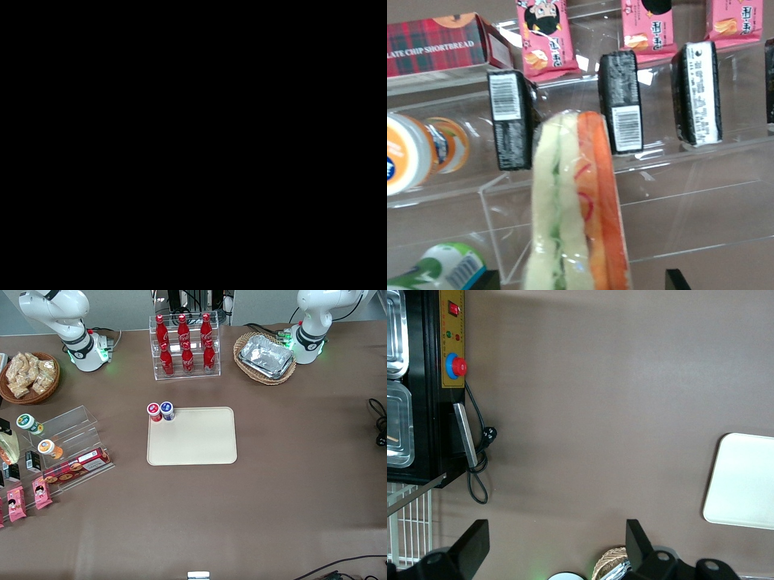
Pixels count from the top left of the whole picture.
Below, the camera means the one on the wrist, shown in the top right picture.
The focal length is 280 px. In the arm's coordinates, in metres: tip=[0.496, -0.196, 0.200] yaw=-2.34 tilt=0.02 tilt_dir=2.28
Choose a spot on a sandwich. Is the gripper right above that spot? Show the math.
Sandwich: pixel (578, 241)
Where the gripper would land: (585, 272)
Offset right in the image ≈ -0.003 m
Offset up in the image ≈ 0.021 m
Image right, in the arm's axes = (cos(yaw), sin(yaw)) = (cos(-2.34), sin(-2.34)) = (-0.696, -0.718)
Image up, in the arm's axes = (-sin(yaw), cos(yaw)) = (0.718, -0.696)
Move = offset right × image right + offset up × image up = -0.003 × (-0.696, -0.718) + 0.021 × (0.718, -0.696) = (0.017, -0.012) m
New position = tip + move = (0.496, -0.196) + (0.017, -0.012) = (0.513, -0.208) m
Length of the move = √(0.017² + (-0.012)²) = 0.021 m
Lined up (within 0.02 m)? 0.021 ≥ 0.02, so no
